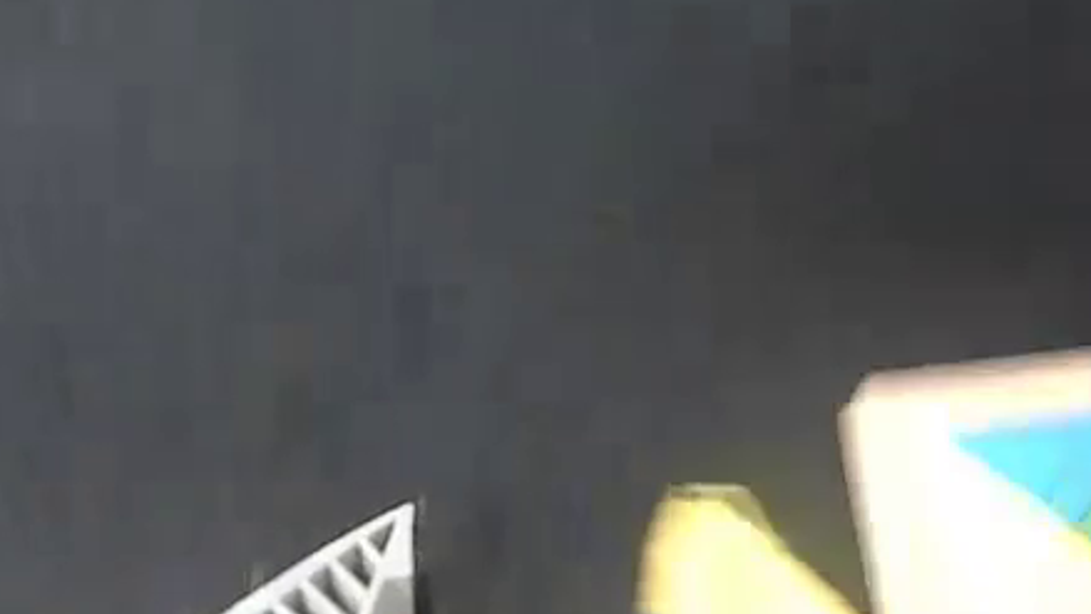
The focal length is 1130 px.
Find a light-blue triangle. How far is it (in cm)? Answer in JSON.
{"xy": [1067, 461], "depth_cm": 23.3}
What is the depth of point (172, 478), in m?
0.246
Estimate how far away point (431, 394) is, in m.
0.244
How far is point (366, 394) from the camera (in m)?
0.244
